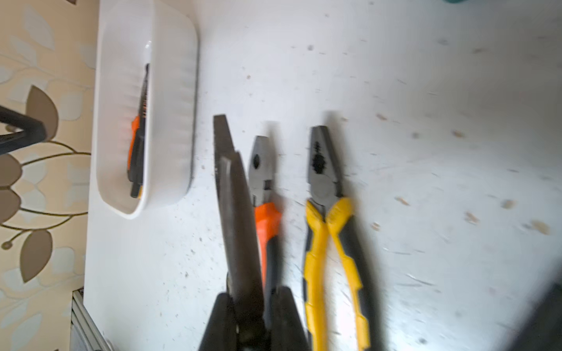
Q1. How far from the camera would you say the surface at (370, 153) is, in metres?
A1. 0.190

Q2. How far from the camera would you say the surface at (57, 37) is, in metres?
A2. 0.506

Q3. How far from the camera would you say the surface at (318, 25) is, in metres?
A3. 0.206

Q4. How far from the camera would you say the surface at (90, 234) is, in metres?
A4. 0.545

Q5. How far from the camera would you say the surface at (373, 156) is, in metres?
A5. 0.188

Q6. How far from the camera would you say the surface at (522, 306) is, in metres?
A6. 0.151

